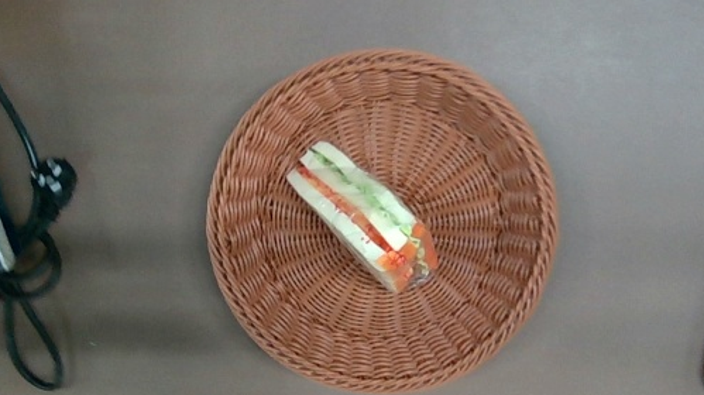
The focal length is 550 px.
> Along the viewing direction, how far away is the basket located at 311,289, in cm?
51.1 cm
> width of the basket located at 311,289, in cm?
28.8 cm
